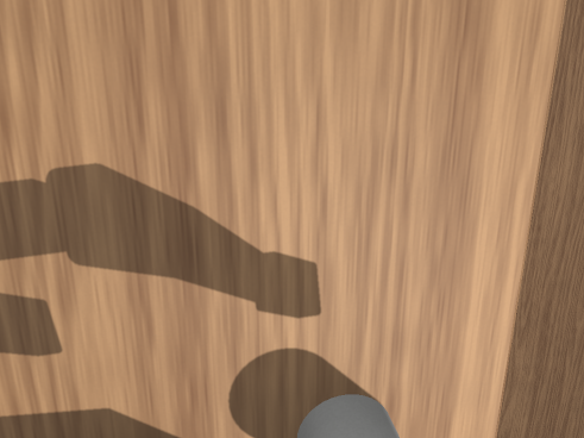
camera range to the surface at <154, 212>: 13.1 cm
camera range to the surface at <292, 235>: 13.8 cm
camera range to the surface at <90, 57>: 11.8 cm
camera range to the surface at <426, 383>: 15.9 cm
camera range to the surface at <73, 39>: 11.7 cm
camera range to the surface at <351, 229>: 14.0 cm
